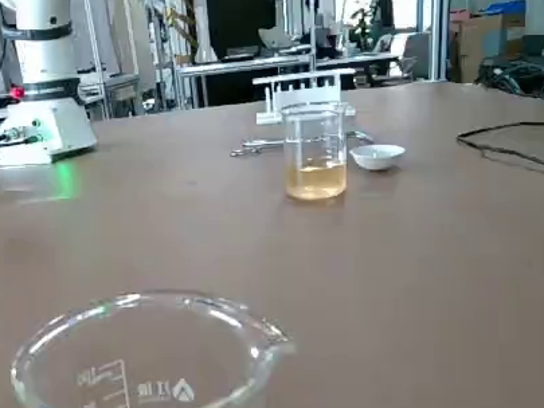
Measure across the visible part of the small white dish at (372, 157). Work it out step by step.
Physical span: about 5.6 cm
Edge pixels: (353, 158), (399, 158)
Span in the image = 399 - 353 = 46 px
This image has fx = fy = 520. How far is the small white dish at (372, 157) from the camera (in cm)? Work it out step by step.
Depth = focal length * physical span / span in the image = 520 * 5.6 / 46 = 63.3 cm
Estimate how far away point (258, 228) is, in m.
0.525
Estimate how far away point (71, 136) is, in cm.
106.6
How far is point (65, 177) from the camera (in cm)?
88.3
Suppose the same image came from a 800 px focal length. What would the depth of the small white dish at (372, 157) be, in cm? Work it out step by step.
Depth = focal length * physical span / span in the image = 800 * 5.6 / 46 = 97.4 cm
